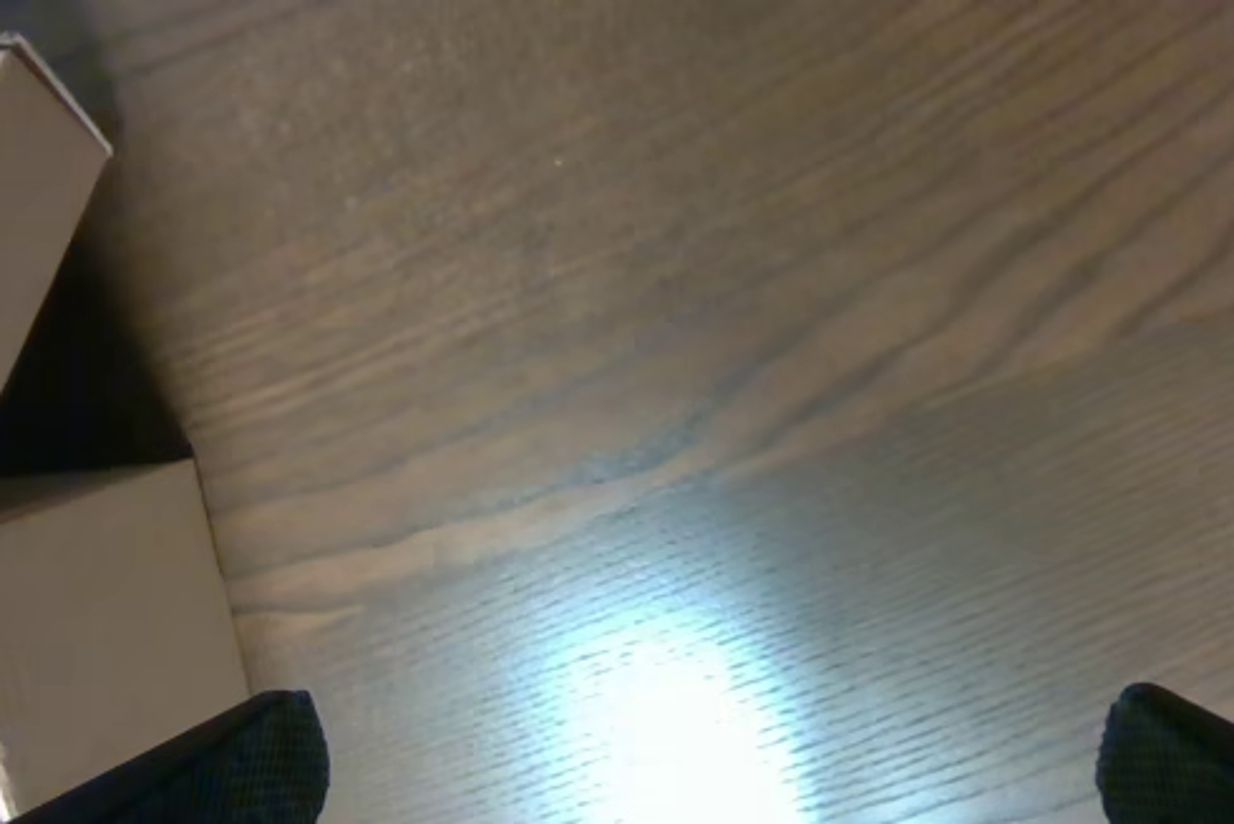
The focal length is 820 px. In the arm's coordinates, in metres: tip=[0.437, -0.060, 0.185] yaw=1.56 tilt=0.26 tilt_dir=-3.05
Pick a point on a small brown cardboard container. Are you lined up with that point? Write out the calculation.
Small brown cardboard container: at (69, 568)
Spot straight below the gripper: (725, 456)
Offset right in the image ≈ -0.191 m
Offset up in the image ≈ -0.024 m
Image right, in the arm's axes = (cos(yaw), sin(yaw)) = (cos(1.56), sin(1.56)) = (0.011, 1.000)
Image up, in the arm's axes = (-sin(yaw), cos(yaw)) = (-1.000, 0.011)
Move = offset right * image right + offset up * image up = -0.191 * (0.011, 1.000) + (-0.024) * (-1.000, 0.011) = (0.022, -0.191) m
Target = tip + move = (0.437, -0.060) + (0.022, -0.191) = (0.459, -0.251) m
Length of the move = sqrt(0.022^2 + (-0.191)^2) = 0.192 m
Lined up (within 0.02 m)? 0.192 >= 0.02, so no
